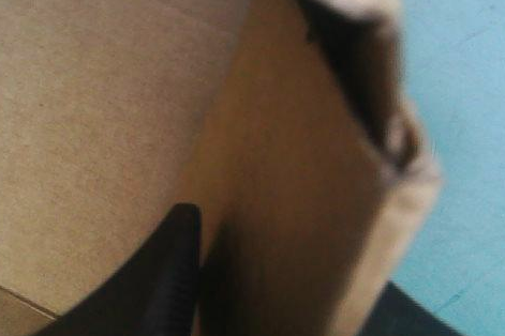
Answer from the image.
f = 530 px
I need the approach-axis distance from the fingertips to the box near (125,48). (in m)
0.080 m from the fingertips.
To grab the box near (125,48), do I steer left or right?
Hmm, left.
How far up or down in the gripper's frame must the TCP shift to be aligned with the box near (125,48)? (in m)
The gripper should go 0.025 m up.
